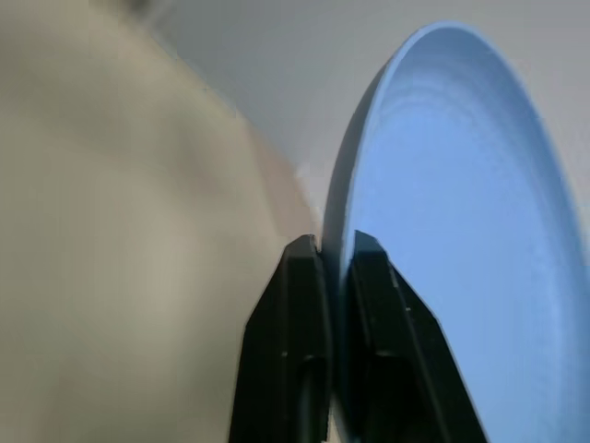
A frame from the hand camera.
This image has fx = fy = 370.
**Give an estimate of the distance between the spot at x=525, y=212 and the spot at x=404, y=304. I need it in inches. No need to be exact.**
7

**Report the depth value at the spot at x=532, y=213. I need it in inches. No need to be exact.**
8

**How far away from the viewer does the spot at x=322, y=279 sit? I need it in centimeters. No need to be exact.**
7

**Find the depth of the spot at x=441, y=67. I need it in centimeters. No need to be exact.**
15

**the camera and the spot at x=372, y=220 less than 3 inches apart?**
no

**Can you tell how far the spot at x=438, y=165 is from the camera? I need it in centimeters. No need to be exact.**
15

